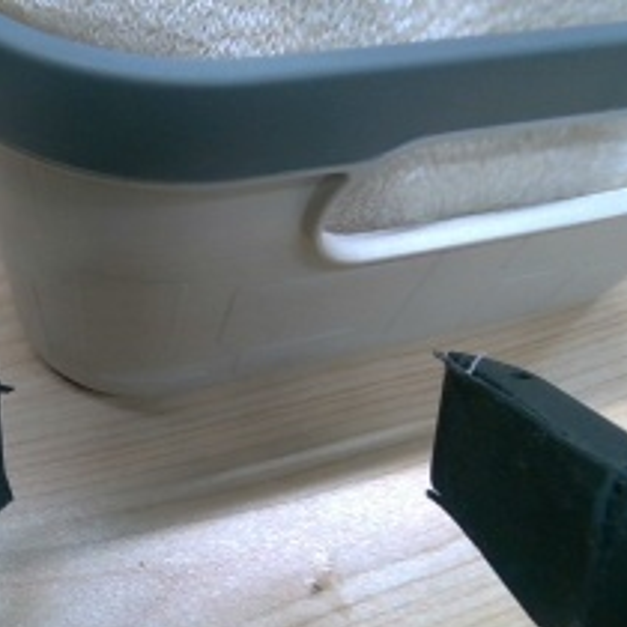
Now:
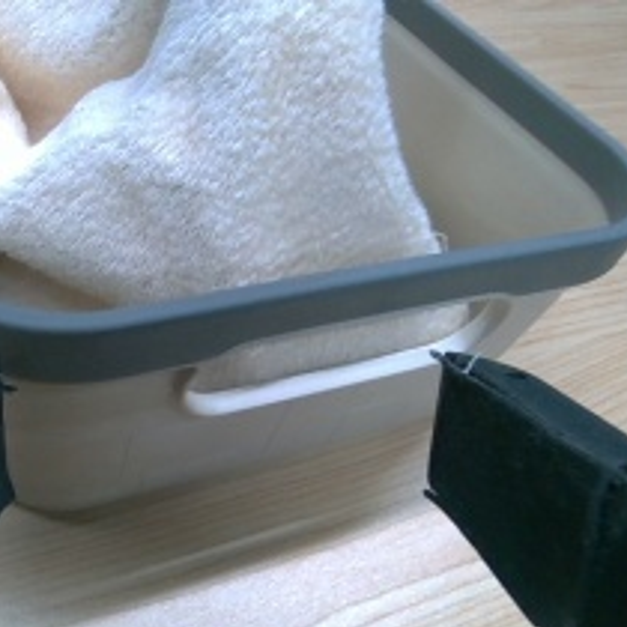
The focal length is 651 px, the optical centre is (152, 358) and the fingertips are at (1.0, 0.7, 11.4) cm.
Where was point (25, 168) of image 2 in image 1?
out of view
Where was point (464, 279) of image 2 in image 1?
out of view
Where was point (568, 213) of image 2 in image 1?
out of view
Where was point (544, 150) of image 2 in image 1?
out of view
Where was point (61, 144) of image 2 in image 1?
out of view
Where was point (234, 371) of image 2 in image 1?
[381, 202]
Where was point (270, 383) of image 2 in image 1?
[422, 227]
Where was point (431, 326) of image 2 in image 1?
out of view
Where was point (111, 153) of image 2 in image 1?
out of view
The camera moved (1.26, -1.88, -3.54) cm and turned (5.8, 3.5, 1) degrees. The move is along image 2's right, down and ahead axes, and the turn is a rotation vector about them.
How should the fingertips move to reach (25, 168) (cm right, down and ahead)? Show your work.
Same point in image 1: out of view, so can't triangulate
Estimated depth ≈ 14.5 cm
Right of the camera = (x - centre x) * depth / focal length = (25 - 152) * 14.5 / 651 = -2.8 cm
Down from the camera = (y - centre y) * depth / focal length = (168 - 358) * 14.5 / 651 = -4.2 cm
From the fingertips = (right, down, depth) - fingertips = (-2.8, -4.2, 14.5) - (1.0, 0.7, 11.4) = (-3.8, -4.9, 3.1) cm
Would the fingertips close on that exact spot? no
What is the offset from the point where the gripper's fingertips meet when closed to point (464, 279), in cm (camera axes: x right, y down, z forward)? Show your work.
Same point in image 1: out of view, so can't triangulate
Estimated depth ≈ 14.0 cm
Right of the camera = (x - centre x) * depth / focal length = (464 - 152) * 14.0 / 651 = 6.7 cm
Down from the camera = (y - centre y) * depth / focal length = (279 - 358) * 14.0 / 651 = -1.7 cm
From the fingertips = (right, down, depth) - fingertips = (6.7, -1.7, 14.0) - (1.0, 0.7, 11.4) = (5.7, -2.4, 2.6) cm
Would the fingertips close on that exact spot? no
